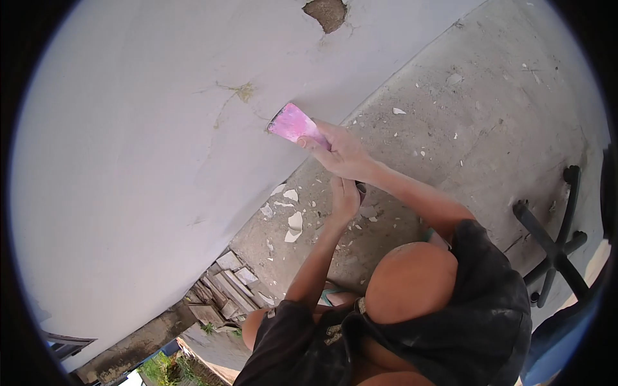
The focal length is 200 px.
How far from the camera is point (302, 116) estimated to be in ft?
0.822

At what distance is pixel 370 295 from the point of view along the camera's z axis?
0.626ft

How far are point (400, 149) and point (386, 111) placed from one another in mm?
102

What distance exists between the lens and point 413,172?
45.6 cm

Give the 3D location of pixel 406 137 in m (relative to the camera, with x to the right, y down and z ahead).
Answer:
(0.227, -0.141, 0.439)

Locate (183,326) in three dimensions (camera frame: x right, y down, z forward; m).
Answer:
(-1.182, 1.196, 1.183)

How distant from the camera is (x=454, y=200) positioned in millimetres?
275

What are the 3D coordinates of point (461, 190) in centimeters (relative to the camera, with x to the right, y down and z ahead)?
(38.5, -0.9, 41.6)

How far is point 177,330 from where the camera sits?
1.133 meters

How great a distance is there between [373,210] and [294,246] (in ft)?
1.019

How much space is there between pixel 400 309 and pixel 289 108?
0.263 m

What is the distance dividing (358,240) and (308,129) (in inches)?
15.88

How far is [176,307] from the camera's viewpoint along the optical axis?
1.200 meters

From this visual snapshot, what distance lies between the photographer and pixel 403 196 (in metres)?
0.293

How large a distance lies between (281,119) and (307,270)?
0.272 meters

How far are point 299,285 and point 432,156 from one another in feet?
1.405

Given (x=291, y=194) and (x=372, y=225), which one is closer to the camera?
(x=372, y=225)

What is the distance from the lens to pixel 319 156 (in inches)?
10.84

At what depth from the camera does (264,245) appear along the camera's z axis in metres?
0.717
